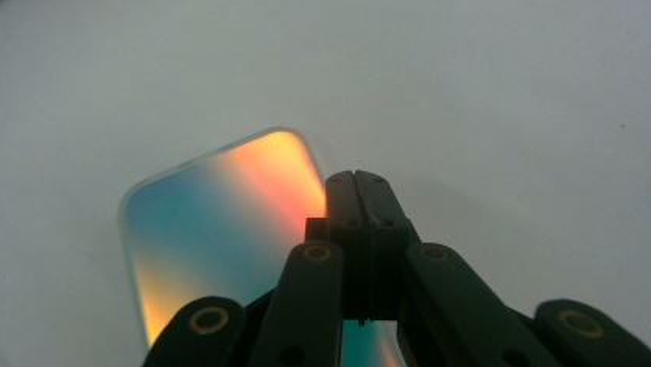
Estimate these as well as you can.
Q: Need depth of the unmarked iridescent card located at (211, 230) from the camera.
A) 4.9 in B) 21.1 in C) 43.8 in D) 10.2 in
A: A
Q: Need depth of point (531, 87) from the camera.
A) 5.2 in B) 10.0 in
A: A
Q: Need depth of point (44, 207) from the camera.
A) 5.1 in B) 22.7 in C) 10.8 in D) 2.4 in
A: A
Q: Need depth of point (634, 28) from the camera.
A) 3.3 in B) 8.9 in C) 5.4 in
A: C
